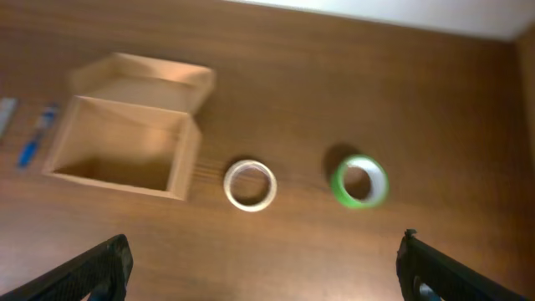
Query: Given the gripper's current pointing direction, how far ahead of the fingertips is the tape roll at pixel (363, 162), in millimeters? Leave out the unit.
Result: 377
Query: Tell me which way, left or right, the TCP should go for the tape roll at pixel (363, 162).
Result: right
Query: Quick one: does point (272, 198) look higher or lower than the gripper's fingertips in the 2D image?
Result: higher
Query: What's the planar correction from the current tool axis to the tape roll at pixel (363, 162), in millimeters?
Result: right: 179, down: 159
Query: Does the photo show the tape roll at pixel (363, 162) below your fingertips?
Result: no
